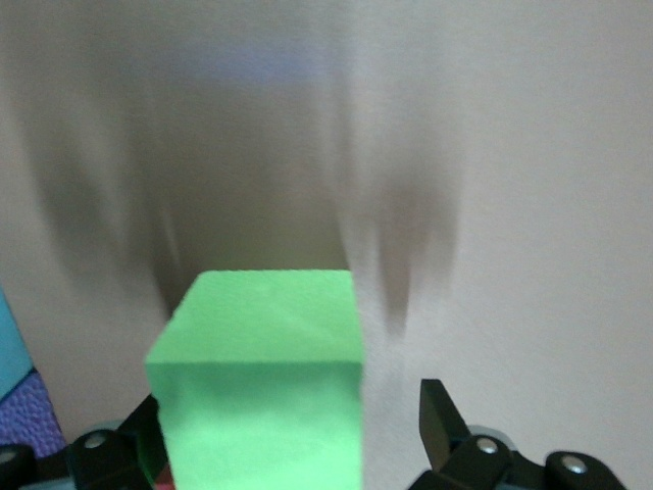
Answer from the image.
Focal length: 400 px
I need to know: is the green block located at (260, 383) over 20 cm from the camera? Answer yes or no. no
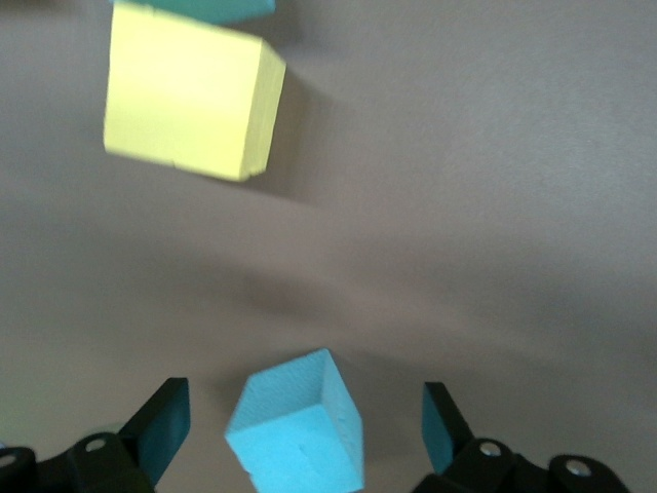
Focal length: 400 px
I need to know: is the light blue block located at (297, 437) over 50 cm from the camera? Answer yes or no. no
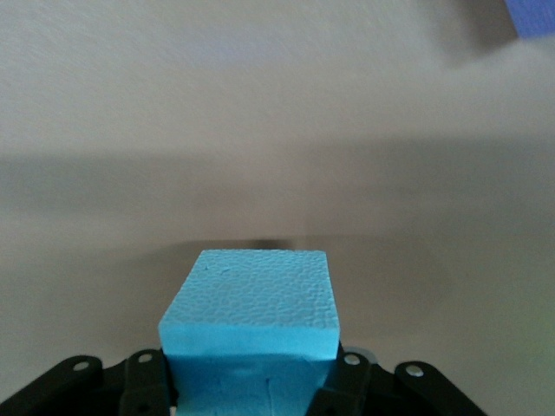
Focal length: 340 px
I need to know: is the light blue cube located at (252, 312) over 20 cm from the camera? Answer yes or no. no
